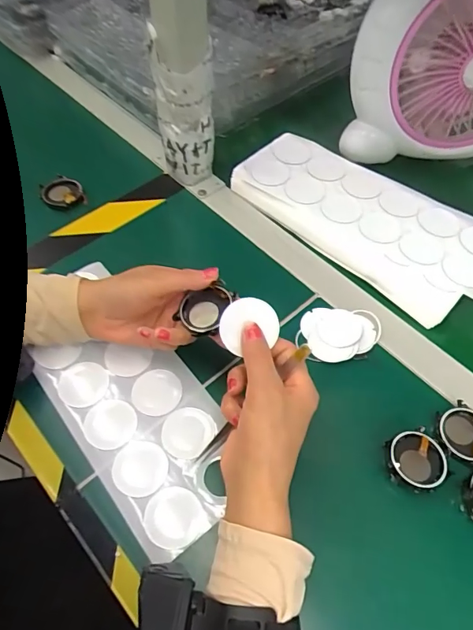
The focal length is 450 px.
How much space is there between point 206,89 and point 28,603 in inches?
21.52

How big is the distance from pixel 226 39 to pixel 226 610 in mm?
620

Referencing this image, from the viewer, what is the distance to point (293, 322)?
43.8 centimetres

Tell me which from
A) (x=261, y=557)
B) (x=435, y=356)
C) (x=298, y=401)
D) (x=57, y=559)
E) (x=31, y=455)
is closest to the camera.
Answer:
(x=261, y=557)

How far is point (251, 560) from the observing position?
10.31 inches

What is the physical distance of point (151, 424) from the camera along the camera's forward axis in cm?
37.6

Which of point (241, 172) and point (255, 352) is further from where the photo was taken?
point (241, 172)

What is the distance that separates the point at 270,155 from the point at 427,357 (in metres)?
0.283

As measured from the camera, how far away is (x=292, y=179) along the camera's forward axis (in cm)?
50.3

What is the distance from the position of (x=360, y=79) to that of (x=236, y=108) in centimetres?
15.6

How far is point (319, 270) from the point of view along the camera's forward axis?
474 millimetres

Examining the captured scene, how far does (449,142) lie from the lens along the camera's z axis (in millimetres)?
564

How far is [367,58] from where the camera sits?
485 millimetres

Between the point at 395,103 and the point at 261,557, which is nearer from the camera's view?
the point at 261,557

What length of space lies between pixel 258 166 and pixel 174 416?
0.957ft

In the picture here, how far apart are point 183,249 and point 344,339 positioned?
20.0cm

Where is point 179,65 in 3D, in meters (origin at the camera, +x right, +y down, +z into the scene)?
(-0.053, -0.232, 0.416)

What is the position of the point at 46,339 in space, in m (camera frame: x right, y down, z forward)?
(-0.162, 0.021, 0.384)

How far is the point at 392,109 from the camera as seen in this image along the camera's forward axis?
0.516m

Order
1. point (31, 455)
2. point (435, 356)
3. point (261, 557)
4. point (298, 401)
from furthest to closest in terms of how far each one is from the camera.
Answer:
point (435, 356) → point (31, 455) → point (298, 401) → point (261, 557)

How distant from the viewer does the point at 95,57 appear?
56.6 cm

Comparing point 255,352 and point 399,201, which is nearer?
point 255,352

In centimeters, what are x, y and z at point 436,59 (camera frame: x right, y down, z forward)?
(21.2, -27.2, 47.6)
